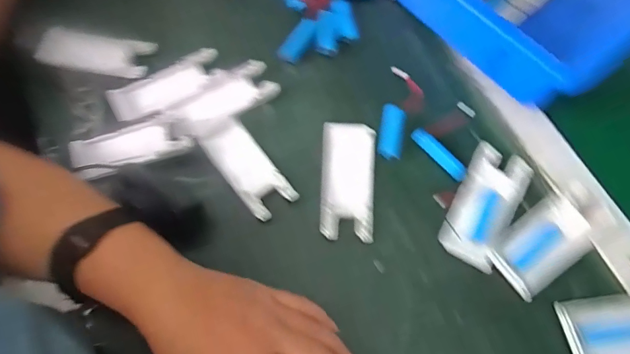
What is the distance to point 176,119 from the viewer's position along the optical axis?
1.219 feet

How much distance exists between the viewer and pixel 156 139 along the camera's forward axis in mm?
372

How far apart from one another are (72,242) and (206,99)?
176 millimetres

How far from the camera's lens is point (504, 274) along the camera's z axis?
0.330 m

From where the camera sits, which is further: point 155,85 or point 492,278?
point 155,85

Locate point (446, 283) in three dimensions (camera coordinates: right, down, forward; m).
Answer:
(0.108, 0.087, 0.333)

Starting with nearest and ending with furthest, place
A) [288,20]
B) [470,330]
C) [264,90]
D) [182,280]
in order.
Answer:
[182,280] → [470,330] → [264,90] → [288,20]

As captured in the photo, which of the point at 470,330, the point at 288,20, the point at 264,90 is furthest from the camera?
the point at 288,20

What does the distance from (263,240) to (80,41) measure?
28.5cm

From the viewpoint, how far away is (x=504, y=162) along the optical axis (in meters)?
0.365

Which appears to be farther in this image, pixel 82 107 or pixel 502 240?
pixel 82 107

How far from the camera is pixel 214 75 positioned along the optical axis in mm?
401

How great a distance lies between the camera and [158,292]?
10.96 inches

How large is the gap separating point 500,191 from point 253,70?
26.0 centimetres

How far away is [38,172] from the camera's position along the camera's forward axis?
1.076 feet

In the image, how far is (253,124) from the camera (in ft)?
1.384

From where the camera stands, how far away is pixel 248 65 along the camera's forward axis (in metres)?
0.406

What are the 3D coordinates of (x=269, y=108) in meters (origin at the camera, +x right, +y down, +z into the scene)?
(-0.046, -0.069, 0.411)

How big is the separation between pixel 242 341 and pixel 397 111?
0.794ft

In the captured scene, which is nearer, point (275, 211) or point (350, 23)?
point (275, 211)

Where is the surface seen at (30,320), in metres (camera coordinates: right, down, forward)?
(-0.189, 0.096, 0.270)

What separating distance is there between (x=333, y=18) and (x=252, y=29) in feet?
0.304

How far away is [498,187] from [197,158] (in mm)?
270
